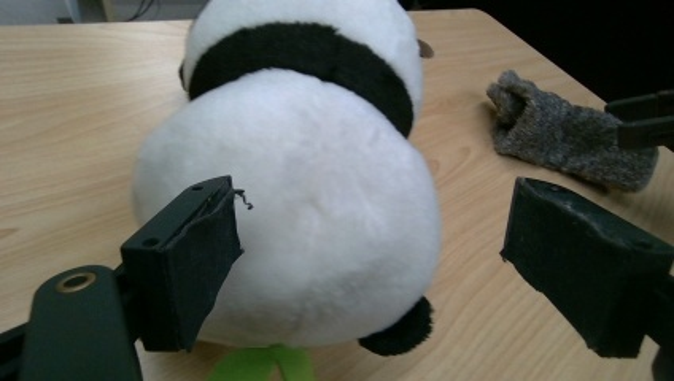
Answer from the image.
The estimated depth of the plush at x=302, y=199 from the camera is 11.5cm.
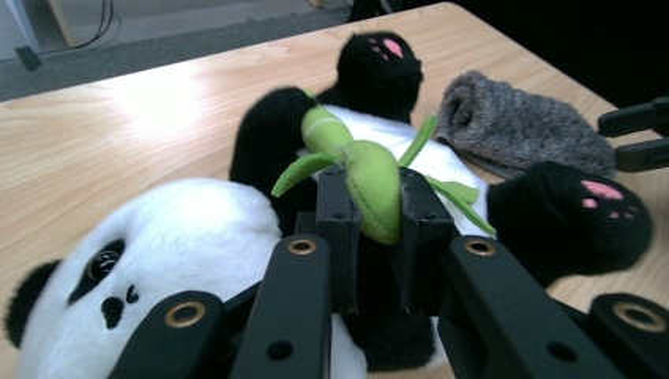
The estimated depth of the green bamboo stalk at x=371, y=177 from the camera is 9.8cm.
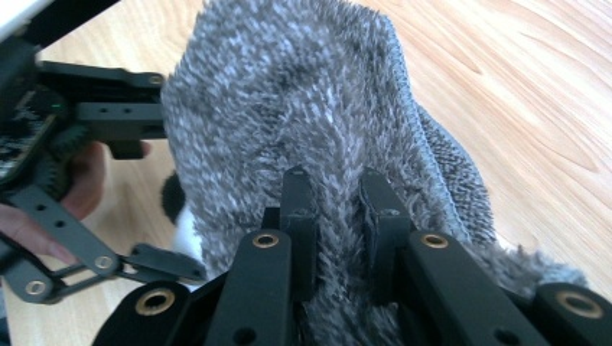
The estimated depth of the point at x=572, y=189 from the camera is 19.8cm.
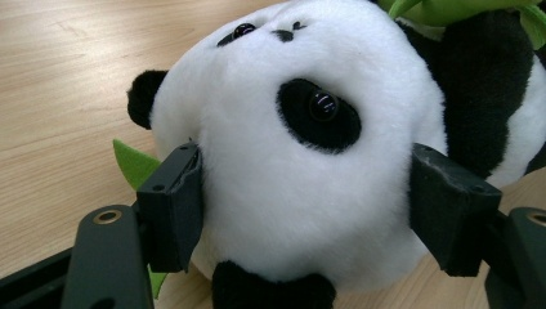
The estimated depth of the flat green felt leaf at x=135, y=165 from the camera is 13.9cm.
